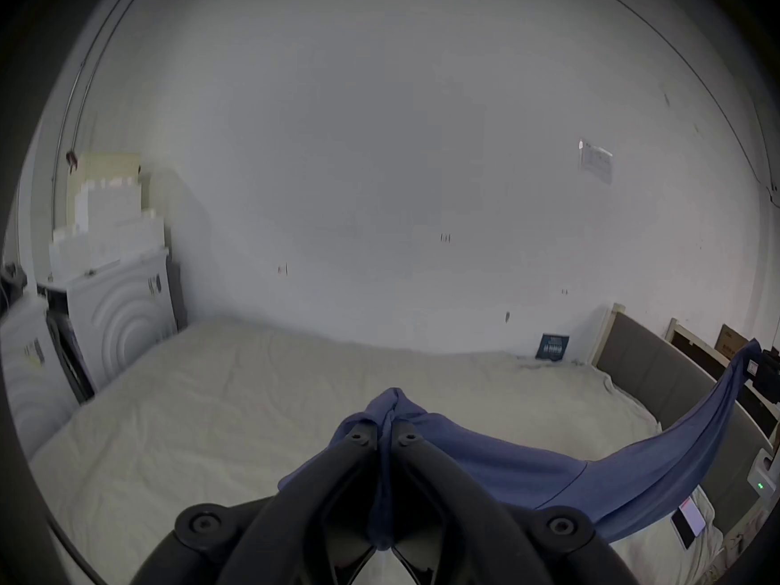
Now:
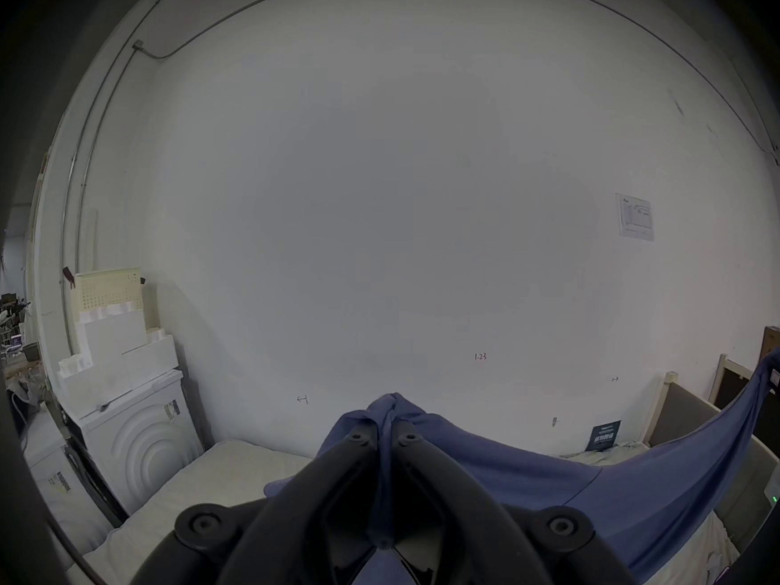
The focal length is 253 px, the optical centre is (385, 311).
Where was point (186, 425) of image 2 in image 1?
[165, 303]
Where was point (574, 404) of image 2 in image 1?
[524, 305]
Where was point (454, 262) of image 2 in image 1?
[430, 157]
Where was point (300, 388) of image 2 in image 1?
[281, 257]
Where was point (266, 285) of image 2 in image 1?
[264, 164]
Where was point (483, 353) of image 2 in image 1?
[446, 236]
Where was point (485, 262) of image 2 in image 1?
[455, 162]
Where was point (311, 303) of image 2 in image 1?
[303, 179]
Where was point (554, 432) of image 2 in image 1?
[506, 327]
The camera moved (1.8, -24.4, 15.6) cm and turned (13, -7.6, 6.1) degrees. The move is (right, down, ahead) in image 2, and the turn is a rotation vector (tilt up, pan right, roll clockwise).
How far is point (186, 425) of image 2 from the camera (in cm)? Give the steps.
In image 1: (165, 303)
Lens distortion: too large to triangulate
Depth by eye: about 85.6 cm
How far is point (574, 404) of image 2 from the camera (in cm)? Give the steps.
In image 1: (524, 305)
Lens distortion: too large to triangulate
Depth by eye: about 76.6 cm
